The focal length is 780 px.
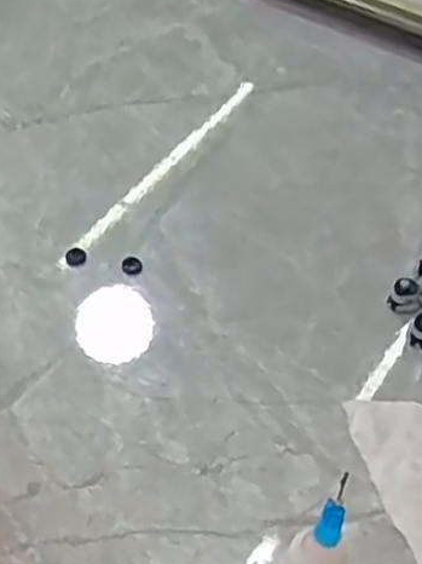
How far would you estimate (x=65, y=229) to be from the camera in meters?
0.364

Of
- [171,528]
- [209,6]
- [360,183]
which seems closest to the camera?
[171,528]

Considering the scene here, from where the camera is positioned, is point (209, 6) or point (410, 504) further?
point (209, 6)

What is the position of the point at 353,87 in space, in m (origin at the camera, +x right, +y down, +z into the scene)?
(0.077, -0.105, 0.449)

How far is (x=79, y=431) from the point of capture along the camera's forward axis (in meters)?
0.289

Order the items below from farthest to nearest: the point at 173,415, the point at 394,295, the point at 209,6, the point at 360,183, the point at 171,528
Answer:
the point at 209,6 > the point at 360,183 > the point at 394,295 > the point at 173,415 > the point at 171,528

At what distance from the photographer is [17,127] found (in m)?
0.418

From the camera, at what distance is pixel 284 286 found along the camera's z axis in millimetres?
343

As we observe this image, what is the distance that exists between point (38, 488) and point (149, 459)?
0.042 meters

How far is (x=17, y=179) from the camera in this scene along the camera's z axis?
0.390m

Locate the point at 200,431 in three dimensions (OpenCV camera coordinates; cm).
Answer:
(-0.4, 5.7, 29.1)

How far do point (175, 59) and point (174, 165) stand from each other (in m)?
0.094

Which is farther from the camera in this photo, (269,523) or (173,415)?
(173,415)

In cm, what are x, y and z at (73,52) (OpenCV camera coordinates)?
(-8.3, -13.6, 47.1)

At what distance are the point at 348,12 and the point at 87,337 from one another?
10.84 inches

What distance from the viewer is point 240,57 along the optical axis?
0.464 m

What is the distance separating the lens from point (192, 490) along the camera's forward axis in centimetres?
27.4

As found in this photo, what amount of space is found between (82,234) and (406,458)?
0.174m

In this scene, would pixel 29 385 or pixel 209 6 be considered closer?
pixel 29 385

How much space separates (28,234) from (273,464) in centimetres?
16.2

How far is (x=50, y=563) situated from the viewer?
0.252m

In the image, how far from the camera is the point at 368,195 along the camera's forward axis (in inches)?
15.30

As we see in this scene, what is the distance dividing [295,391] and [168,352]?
5.3 centimetres
